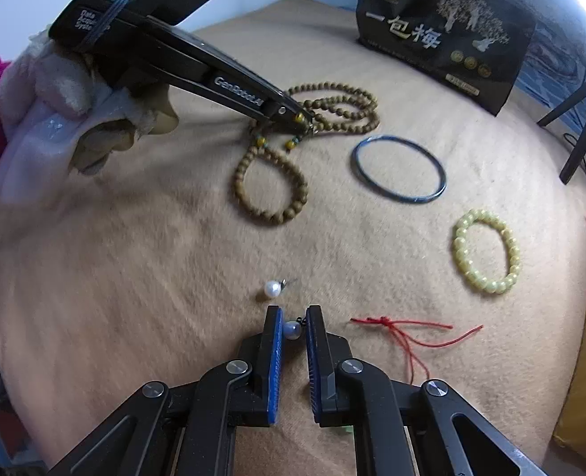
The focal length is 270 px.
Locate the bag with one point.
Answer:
[441,27]

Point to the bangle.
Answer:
[399, 169]

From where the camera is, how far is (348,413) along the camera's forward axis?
63 mm

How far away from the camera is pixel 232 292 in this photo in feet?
0.447

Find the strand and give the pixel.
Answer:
(272,187)

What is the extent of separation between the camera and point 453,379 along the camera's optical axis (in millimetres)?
109

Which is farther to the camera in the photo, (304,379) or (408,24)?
(408,24)

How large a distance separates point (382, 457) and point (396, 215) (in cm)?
13.9

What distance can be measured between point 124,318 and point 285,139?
161 mm

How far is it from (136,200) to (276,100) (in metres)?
0.119

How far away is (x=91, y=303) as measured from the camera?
0.427 ft

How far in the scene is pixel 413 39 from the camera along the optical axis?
26.0 cm

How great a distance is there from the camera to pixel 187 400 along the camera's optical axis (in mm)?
64

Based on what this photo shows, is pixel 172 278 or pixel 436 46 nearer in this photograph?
pixel 172 278

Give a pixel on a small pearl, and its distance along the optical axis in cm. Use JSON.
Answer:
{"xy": [291, 329], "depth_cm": 12.1}

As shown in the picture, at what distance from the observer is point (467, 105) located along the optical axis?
24.5 cm

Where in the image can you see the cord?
(386, 322)

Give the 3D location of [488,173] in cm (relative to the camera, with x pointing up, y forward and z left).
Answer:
(5.5, 18.4, -16.5)

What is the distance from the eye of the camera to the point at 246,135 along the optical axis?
19.8cm

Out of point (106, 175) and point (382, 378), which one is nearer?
point (382, 378)

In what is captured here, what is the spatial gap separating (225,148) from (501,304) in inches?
8.46

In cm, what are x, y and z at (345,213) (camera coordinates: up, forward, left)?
(1.4, 15.9, -3.1)
